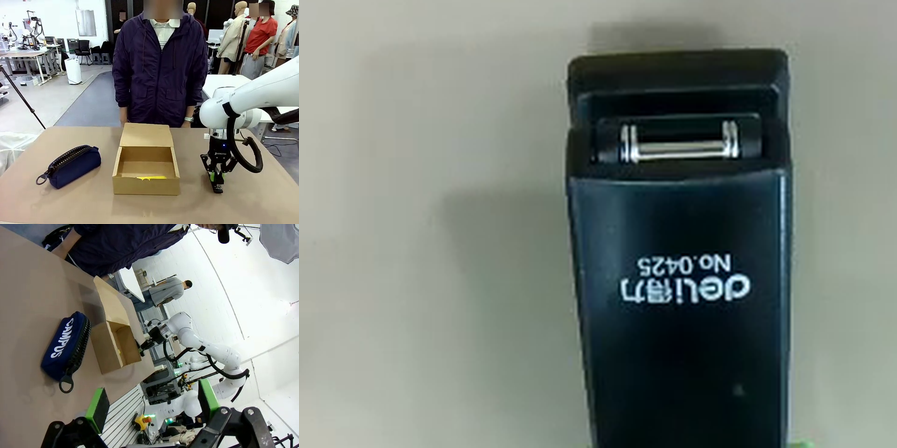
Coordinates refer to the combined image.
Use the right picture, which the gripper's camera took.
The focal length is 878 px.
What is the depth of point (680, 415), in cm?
11.7
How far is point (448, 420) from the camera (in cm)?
19.3
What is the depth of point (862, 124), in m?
0.145
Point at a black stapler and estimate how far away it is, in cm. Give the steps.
Pixel: (684, 381)
Edges: (587, 384), (787, 383)
Size in the image = sqrt((787 - 587)^2 + (384 - 383)^2) = 200 px
Physical size: about 2.7 cm
Depth = focal length * physical size / size in the image = 878 * 2.7 / 200 = 11.9 cm
